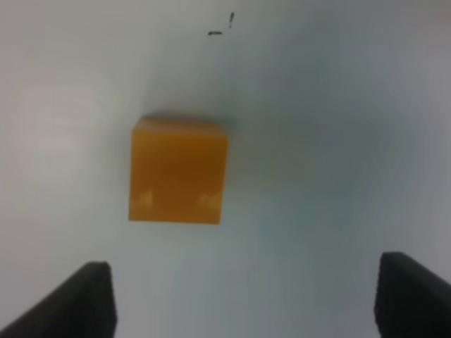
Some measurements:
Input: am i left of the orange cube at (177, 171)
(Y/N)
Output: N
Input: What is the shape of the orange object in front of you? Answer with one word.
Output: Cube
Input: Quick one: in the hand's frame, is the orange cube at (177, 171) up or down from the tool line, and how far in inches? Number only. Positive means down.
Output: -0.3
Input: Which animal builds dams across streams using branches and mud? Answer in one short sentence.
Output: Beavers build dams across streams.
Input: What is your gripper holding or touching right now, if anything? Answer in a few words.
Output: Nothing at all
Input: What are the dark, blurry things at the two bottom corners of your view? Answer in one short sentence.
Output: They are the fingers of my gripper.
